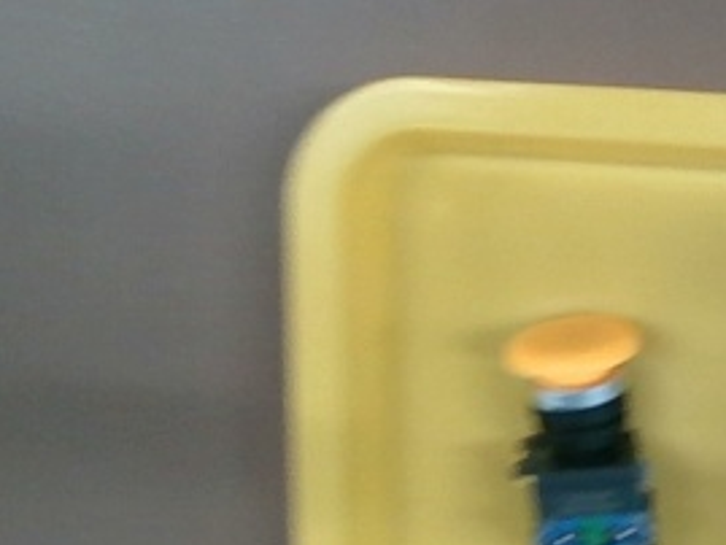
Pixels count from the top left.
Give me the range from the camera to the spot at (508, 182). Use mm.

About 313 millimetres.

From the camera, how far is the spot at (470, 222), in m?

I'd say 0.32 metres.

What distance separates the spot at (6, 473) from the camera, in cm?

The camera is 38 centimetres from the spot at (6, 473).

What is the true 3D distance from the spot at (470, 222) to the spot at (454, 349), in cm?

The distance is about 4 centimetres.

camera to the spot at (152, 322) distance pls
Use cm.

About 35 centimetres.

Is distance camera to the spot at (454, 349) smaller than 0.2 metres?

no

